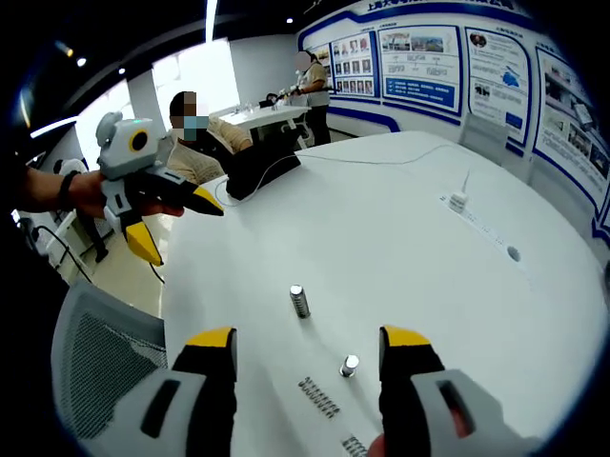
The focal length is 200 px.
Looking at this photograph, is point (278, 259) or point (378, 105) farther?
point (378, 105)

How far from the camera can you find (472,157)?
58.8cm

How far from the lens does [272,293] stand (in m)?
0.263

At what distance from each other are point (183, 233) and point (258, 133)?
7.130 feet

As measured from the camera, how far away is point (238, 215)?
414 millimetres

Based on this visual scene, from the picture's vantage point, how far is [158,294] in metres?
1.210

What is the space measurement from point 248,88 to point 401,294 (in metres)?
4.609

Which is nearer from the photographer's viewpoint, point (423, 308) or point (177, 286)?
point (423, 308)

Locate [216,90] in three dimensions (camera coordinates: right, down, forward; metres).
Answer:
(-1.849, -2.915, 2.933)

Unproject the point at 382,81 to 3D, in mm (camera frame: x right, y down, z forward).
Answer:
(983, -2065, 1954)

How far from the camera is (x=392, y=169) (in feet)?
1.633

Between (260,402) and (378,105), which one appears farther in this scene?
(378,105)

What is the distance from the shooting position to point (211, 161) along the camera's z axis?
0.782m

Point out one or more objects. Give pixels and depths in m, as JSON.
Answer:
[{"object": "bare pin", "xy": [351, 366], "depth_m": 0.134}, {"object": "loose spring", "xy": [319, 397], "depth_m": 0.156}]

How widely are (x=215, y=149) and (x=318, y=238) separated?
75.9 cm

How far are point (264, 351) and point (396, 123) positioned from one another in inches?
111.24

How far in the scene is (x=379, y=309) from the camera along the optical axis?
8.88 inches

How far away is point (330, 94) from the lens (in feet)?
10.075
